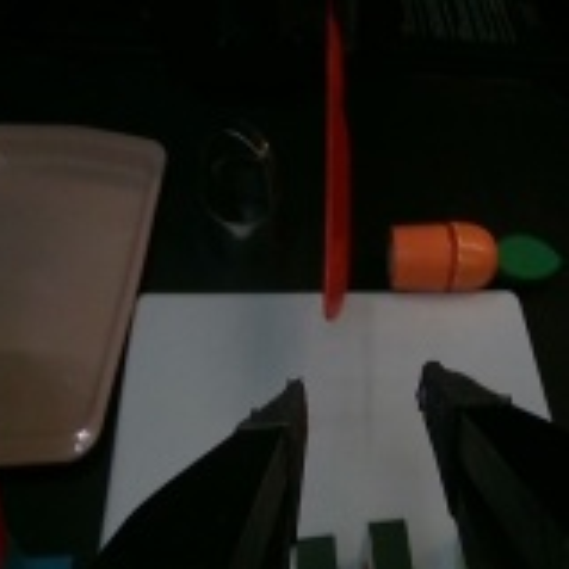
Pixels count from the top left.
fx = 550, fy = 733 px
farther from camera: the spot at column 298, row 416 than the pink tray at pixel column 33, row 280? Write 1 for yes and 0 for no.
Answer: 0
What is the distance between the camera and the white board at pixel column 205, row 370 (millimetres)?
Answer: 347 millimetres
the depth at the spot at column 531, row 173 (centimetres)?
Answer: 43.9 centimetres
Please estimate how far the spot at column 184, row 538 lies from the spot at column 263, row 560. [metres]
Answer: 0.020 metres
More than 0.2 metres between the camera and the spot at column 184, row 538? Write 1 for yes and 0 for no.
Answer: 0
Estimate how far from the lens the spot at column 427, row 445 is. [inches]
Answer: 12.5 inches
